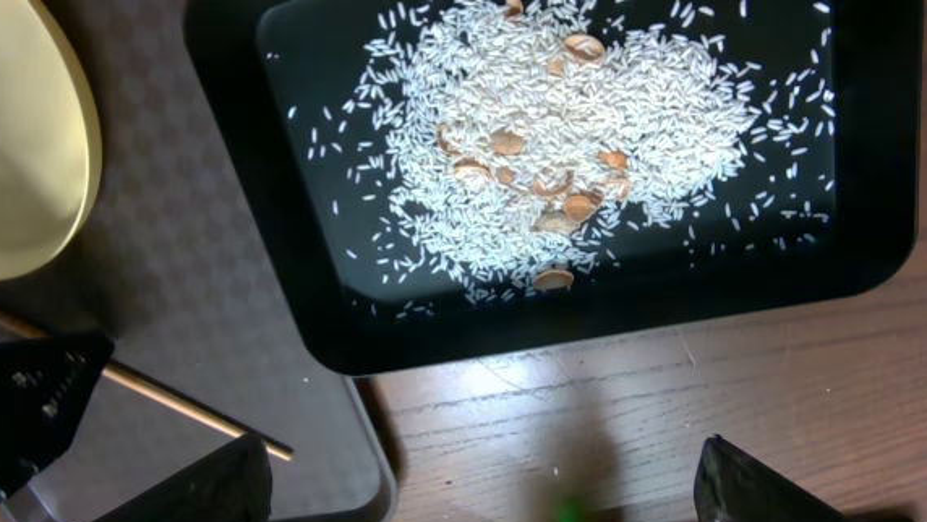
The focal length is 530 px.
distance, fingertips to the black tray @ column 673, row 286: 19.6cm
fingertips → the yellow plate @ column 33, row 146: 32.8cm
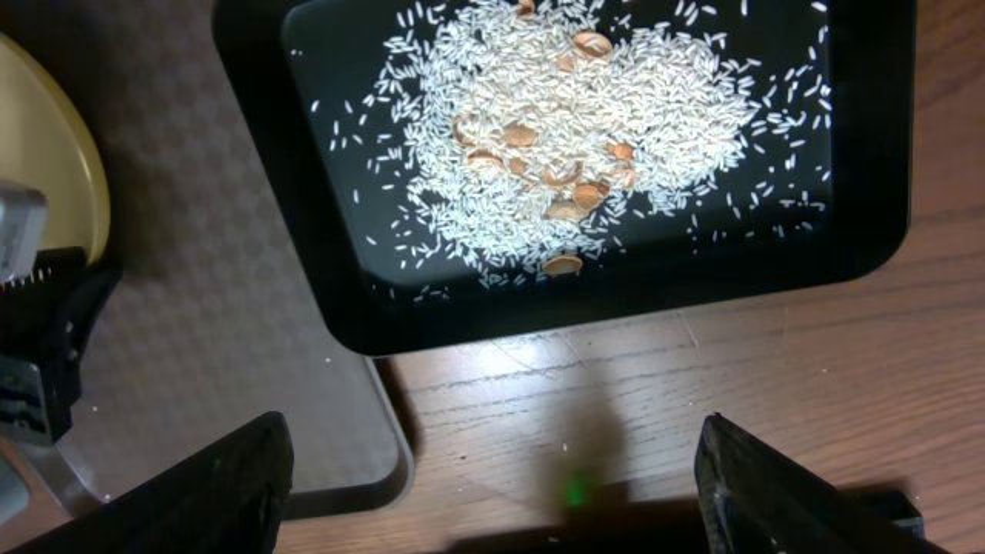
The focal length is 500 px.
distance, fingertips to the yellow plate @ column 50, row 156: 33.3cm
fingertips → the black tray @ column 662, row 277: 19.2cm
